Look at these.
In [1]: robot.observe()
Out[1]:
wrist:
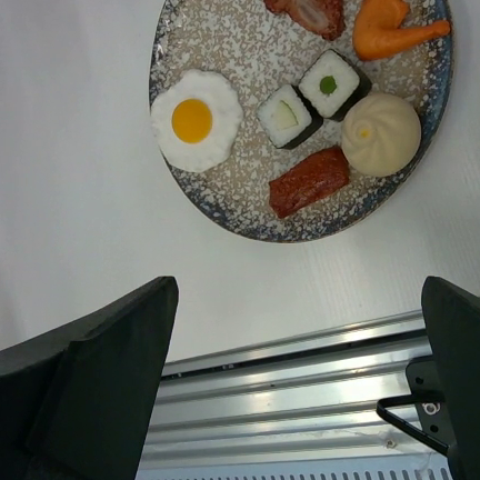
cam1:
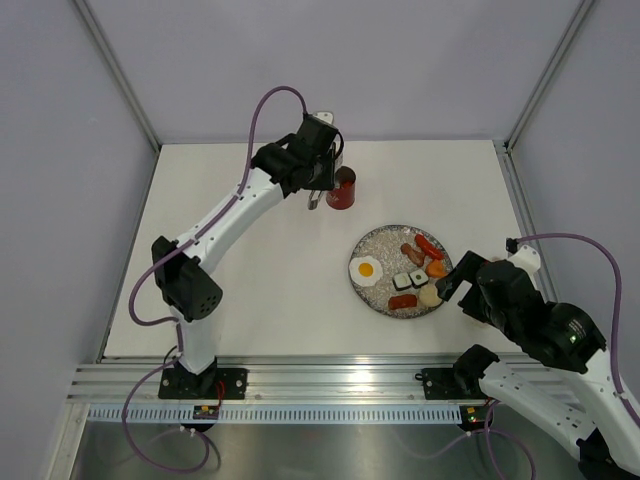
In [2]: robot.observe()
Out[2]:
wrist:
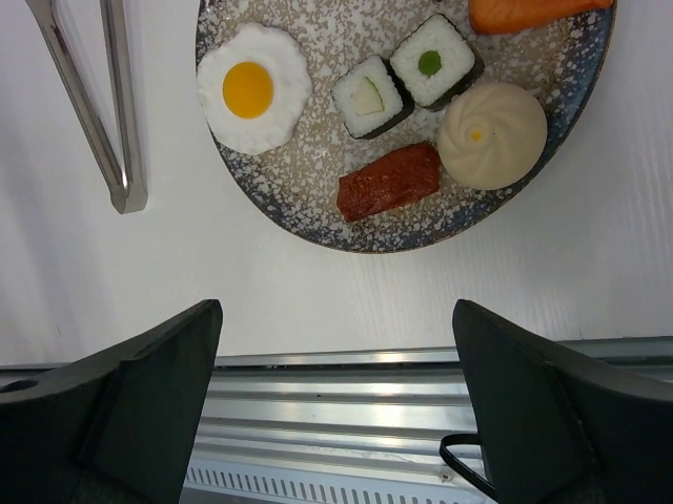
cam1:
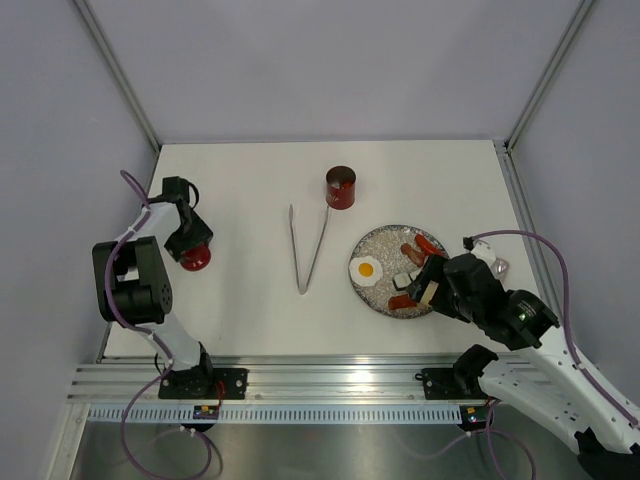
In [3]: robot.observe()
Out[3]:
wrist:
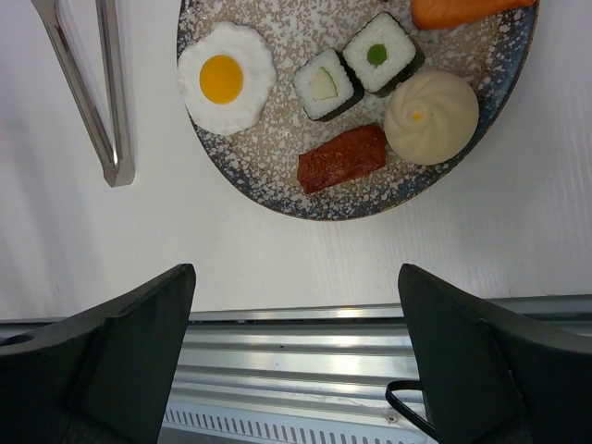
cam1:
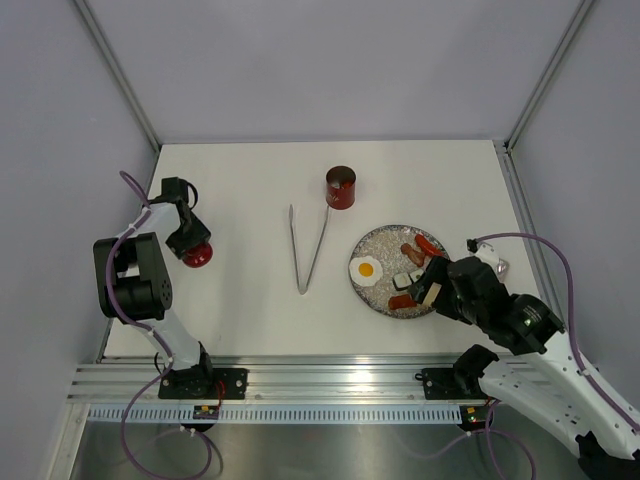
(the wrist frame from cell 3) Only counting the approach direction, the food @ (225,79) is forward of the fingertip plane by 210 millimetres.
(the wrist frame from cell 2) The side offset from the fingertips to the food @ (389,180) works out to 34 millimetres to the right.
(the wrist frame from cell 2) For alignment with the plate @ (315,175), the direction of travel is left.
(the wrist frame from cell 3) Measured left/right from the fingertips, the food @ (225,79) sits 60 millimetres to the left.
